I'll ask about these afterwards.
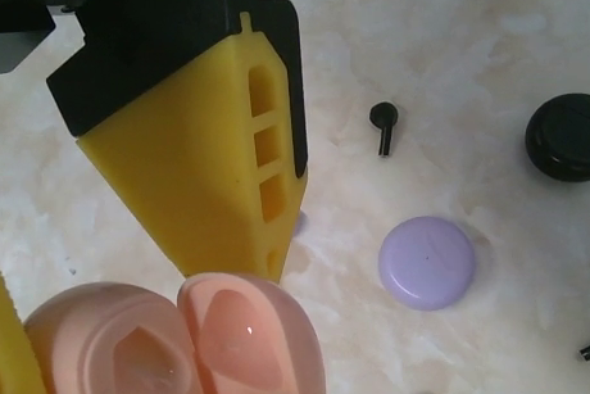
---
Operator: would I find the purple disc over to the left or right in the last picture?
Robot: right
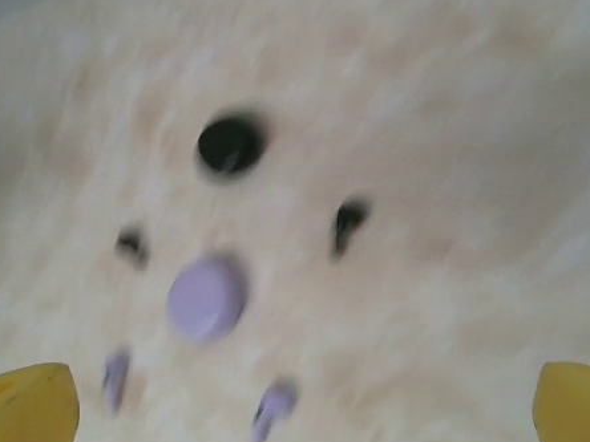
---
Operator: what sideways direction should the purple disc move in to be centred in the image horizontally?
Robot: right
